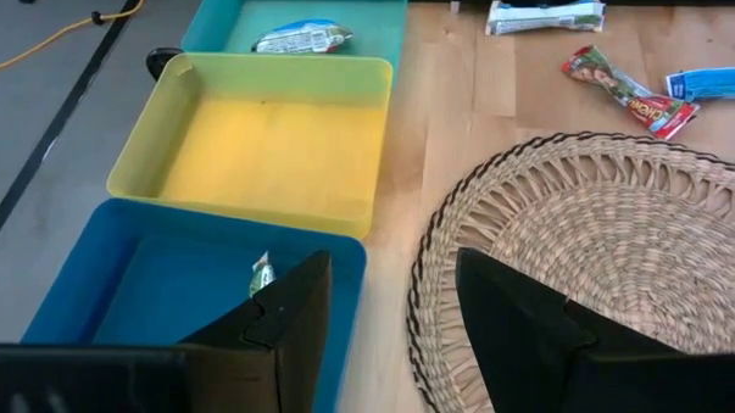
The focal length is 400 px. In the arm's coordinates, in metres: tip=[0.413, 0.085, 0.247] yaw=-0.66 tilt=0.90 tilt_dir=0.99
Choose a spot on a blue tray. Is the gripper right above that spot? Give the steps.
Blue tray: at (163, 278)
Spot straight below the gripper: (391, 380)
Gap right in the picture ≈ -0.220 m
Gap up in the picture ≈ 0.094 m
Picture right, in the arm's axes = (cos(yaw), sin(yaw)) = (cos(-0.66), sin(-0.66)) = (0.790, -0.613)
Picture up, in the arm's axes = (-sin(yaw), cos(yaw)) = (0.613, 0.790)
Move = gap right × picture right + gap up × picture up = -0.220 × (0.790, -0.613) + 0.094 × (0.613, 0.790) = (-0.116, 0.209) m
Target = tip + move = (0.413, 0.085) + (-0.116, 0.209) = (0.297, 0.294) m
Length of the move = √((-0.116)² + 0.209²) = 0.239 m
Lined up (within 0.02 m)? 0.239 ≥ 0.02, so no
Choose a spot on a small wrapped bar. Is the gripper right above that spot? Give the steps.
Small wrapped bar: at (261, 273)
Spot straight below the gripper: (391, 380)
Gap right in the picture ≈ -0.112 m
Gap up in the picture ≈ 0.087 m
Picture right, in the arm's axes = (cos(yaw), sin(yaw)) = (cos(-0.66), sin(-0.66)) = (0.790, -0.613)
Picture up, in the arm's axes = (-sin(yaw), cos(yaw)) = (0.613, 0.790)
Move = gap right × picture right + gap up × picture up = -0.112 × (0.790, -0.613) + 0.087 × (0.613, 0.790) = (-0.035, 0.137) m
Target = tip + move = (0.413, 0.085) + (-0.035, 0.137) = (0.378, 0.222) m
Length of the move = √((-0.035)² + 0.137²) = 0.141 m
Lined up (within 0.02 m)? 0.141 ≥ 0.02, so no
